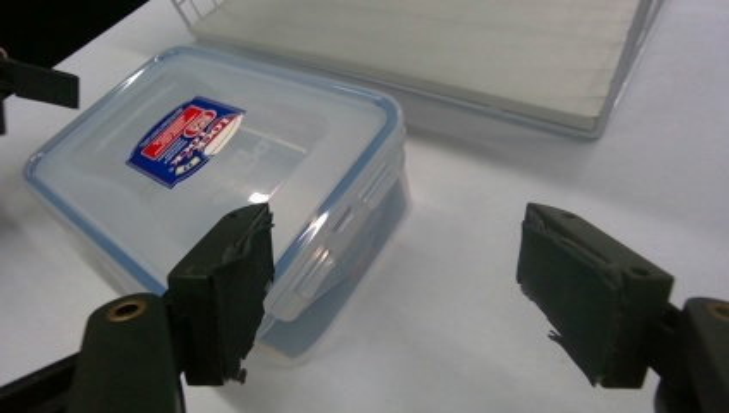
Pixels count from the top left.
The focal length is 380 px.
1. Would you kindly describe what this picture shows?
A lidded clear plastic container with a blue rim sits on a white surface between and behind black gripper fingers, with a pale framed tray-like object in the background.
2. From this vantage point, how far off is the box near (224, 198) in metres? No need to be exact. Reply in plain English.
0.16 m from the camera.
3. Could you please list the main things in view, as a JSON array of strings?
["clear plastic container with a lid", "pale flat panel in a grey frame", "black gripper fingers", "white surface"]
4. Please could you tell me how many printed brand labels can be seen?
Just one.
